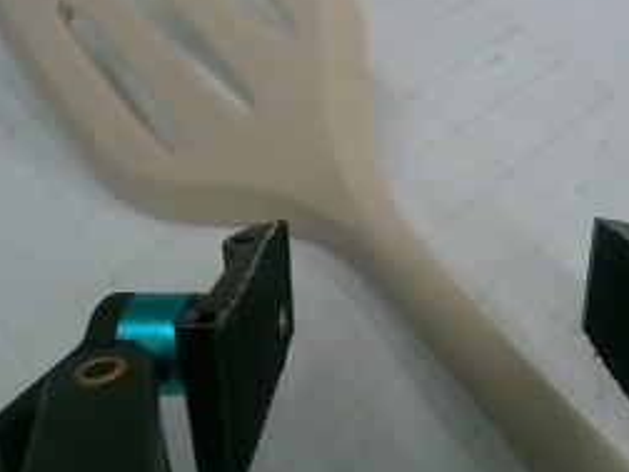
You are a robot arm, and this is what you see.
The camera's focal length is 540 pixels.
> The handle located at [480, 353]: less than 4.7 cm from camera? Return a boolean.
False
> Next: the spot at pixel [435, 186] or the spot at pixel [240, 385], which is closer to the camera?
The spot at pixel [240, 385].
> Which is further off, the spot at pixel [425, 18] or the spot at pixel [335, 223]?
The spot at pixel [425, 18].
